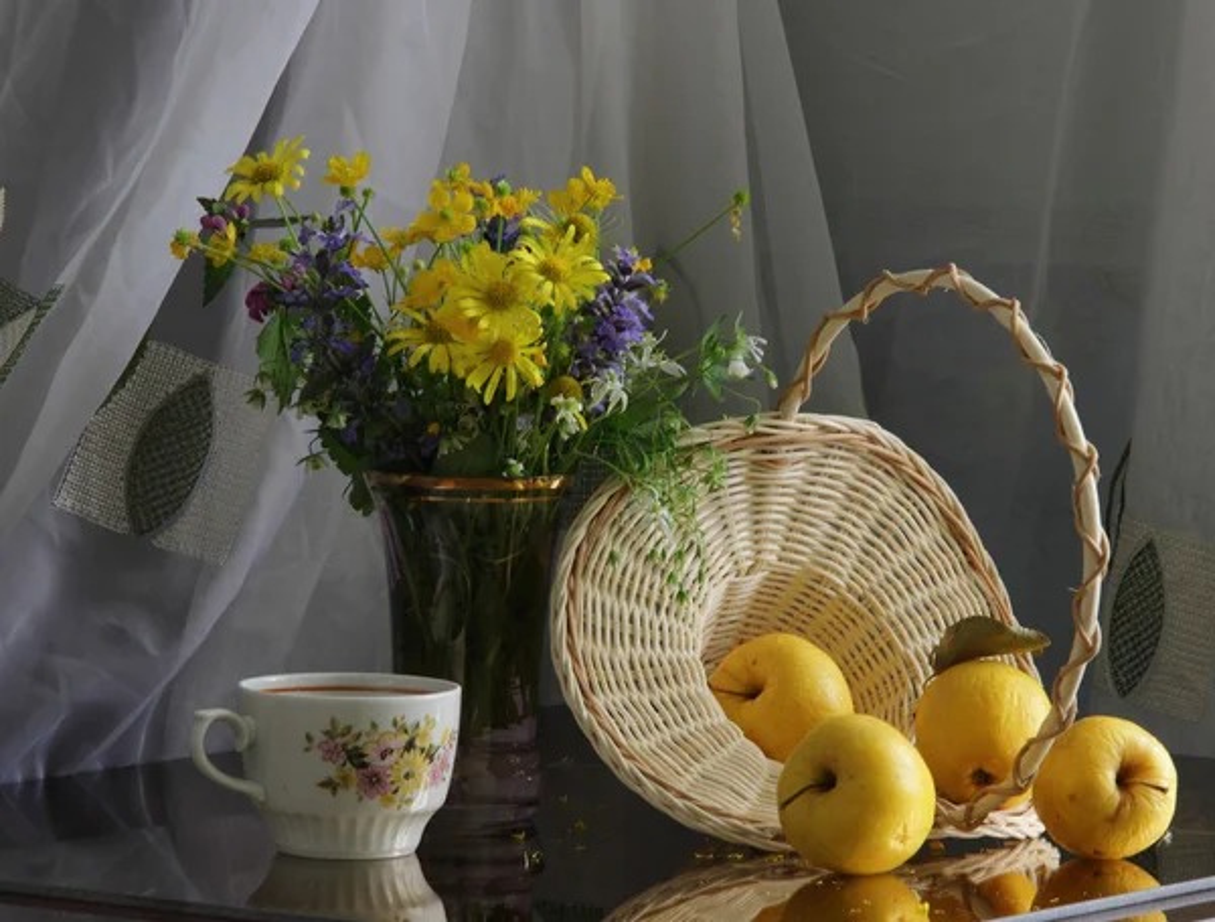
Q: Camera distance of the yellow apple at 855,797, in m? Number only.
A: 1.188
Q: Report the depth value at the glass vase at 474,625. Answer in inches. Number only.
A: 51.0
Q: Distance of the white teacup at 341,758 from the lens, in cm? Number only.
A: 118.2
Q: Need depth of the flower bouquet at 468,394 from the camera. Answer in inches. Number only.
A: 51.0
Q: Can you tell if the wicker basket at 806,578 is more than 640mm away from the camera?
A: Yes
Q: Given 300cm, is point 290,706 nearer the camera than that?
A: Yes
